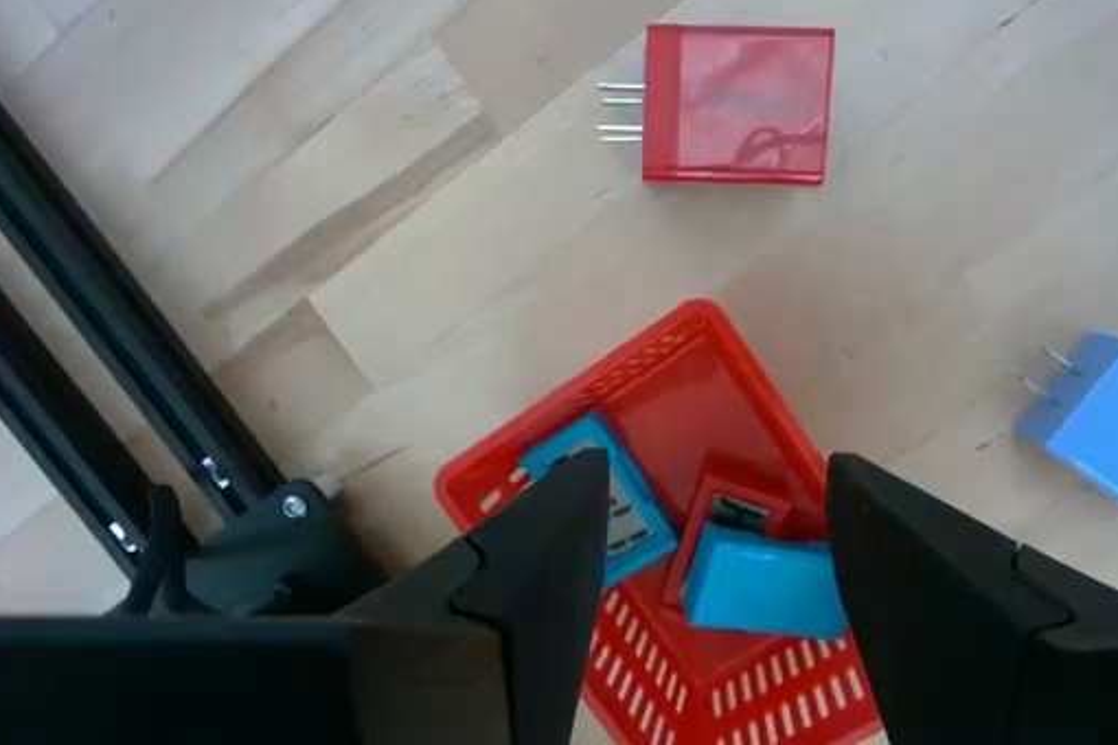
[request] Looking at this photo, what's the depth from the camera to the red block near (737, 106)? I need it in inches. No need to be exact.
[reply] 8
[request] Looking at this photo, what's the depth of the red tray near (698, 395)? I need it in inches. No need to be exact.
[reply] 11
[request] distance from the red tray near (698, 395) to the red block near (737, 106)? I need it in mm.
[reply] 112
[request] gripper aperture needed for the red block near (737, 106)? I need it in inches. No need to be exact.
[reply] 2
